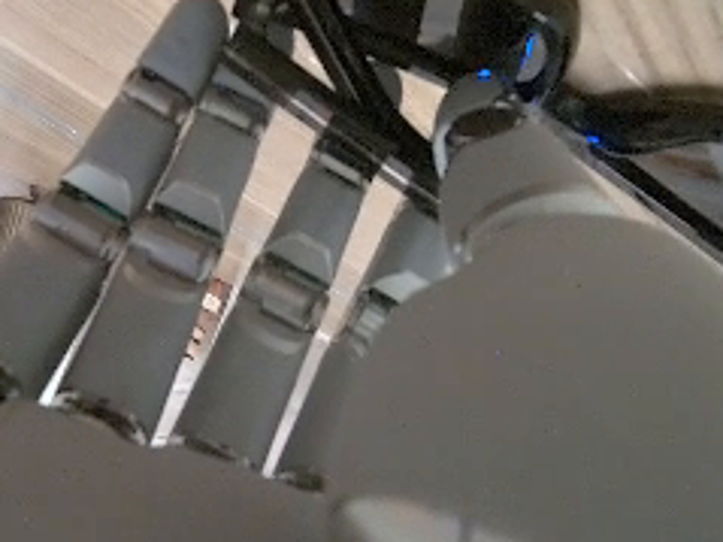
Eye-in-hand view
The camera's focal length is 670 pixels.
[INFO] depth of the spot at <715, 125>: 139 millimetres
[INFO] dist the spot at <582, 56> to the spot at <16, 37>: 207 millimetres
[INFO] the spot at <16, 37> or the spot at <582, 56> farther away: The spot at <16, 37>
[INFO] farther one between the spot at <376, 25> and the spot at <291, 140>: The spot at <291, 140>
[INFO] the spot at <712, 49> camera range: 129 millimetres
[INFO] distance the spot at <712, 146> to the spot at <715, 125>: 4 millimetres
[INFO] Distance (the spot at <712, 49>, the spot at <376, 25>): 58 millimetres
